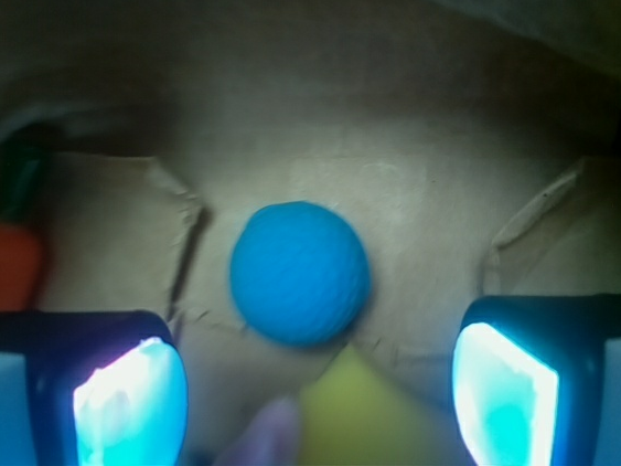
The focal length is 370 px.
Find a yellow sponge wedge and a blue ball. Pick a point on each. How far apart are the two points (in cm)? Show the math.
Yellow sponge wedge: at (365, 416), depth: about 9.1 cm
Blue ball: at (299, 273), depth: about 9.5 cm
Gap across the image: about 4.0 cm
Depth gap = 9.5 - 9.1 = 0.4 cm
Distance = sqrt(gap across the image^2 + depth gap^2) = sqrt(4.0^2 + 0.4^2) = 4.0 cm
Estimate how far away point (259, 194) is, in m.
0.14
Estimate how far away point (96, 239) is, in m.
0.14
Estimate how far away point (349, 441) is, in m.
0.09
